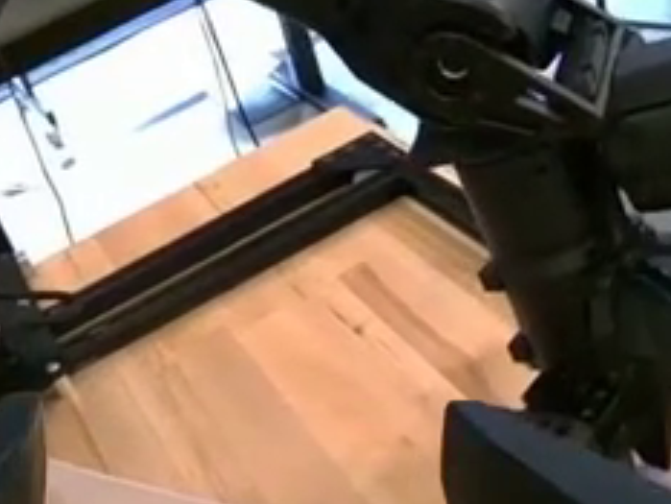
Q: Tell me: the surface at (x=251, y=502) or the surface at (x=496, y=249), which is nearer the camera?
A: the surface at (x=496, y=249)
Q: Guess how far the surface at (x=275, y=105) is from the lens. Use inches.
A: about 114 inches
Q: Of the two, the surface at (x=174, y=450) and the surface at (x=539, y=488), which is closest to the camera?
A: the surface at (x=539, y=488)
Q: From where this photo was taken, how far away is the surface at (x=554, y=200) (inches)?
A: about 15 inches
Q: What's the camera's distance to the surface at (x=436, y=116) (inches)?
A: about 15 inches
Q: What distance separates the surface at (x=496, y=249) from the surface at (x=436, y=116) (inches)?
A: about 3 inches
